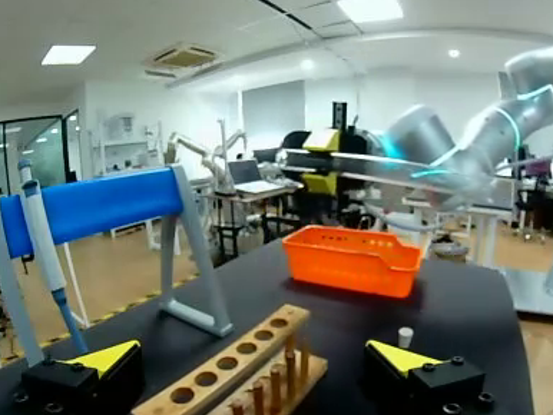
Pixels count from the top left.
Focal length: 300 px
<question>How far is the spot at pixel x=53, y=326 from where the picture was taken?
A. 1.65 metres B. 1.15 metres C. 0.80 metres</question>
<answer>A. 1.65 metres</answer>
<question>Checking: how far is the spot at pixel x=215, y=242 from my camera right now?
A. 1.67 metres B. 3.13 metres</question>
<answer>B. 3.13 metres</answer>
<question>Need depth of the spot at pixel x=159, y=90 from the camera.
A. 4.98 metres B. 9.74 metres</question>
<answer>A. 4.98 metres</answer>
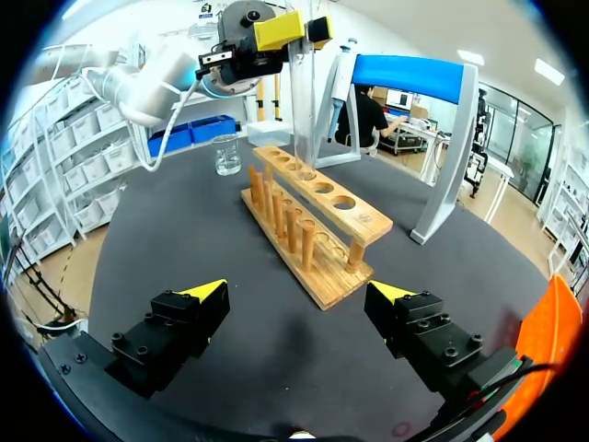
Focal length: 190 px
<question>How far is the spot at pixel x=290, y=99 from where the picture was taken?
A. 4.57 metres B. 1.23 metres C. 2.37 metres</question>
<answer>C. 2.37 metres</answer>
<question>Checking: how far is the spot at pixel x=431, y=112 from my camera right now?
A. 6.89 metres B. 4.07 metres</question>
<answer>B. 4.07 metres</answer>
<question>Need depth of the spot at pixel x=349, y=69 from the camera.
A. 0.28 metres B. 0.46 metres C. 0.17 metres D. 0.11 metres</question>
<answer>A. 0.28 metres</answer>
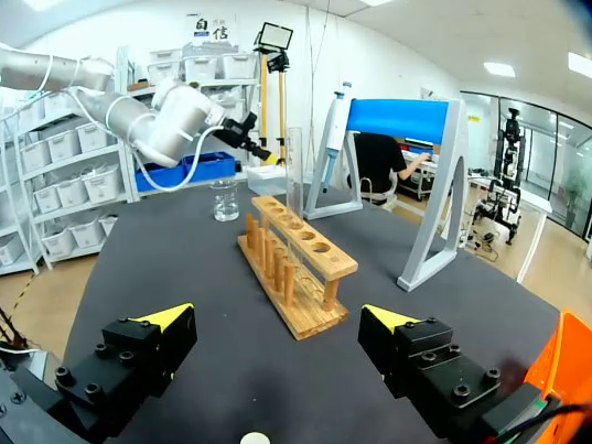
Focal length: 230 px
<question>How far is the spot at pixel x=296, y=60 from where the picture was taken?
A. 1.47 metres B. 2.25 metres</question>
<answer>B. 2.25 metres</answer>
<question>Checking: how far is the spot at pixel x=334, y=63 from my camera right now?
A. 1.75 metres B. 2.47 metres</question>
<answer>B. 2.47 metres</answer>
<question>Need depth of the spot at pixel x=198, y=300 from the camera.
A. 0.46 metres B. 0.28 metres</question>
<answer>B. 0.28 metres</answer>
